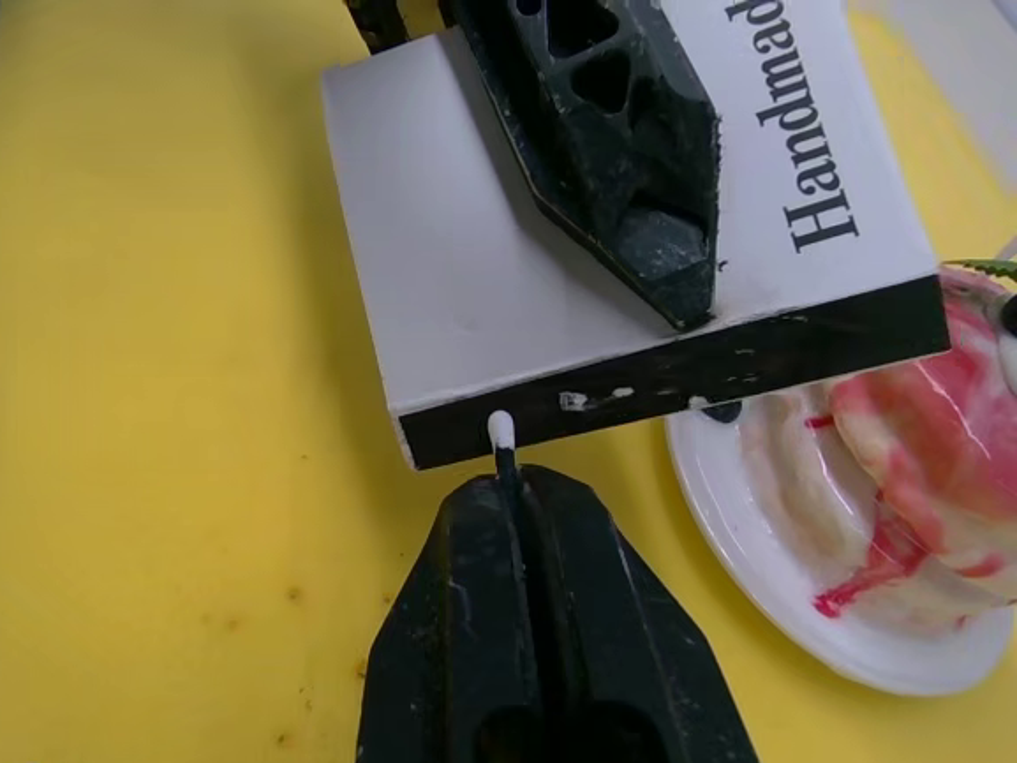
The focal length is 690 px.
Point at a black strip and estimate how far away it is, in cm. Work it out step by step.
Pixel: (889, 325)
Endpoints: (409, 444), (941, 311)
Apparent span = sqrt((941 - 409)**2 + (444 - 311)**2) = 548 px
Actual span ~ 8.2 cm
Depth = focal length * actual span / apparent span = 690 * 8.2 / 548 = 10.3 cm
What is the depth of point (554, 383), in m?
0.105
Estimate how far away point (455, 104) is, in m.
0.113
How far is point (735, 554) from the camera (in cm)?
17.8
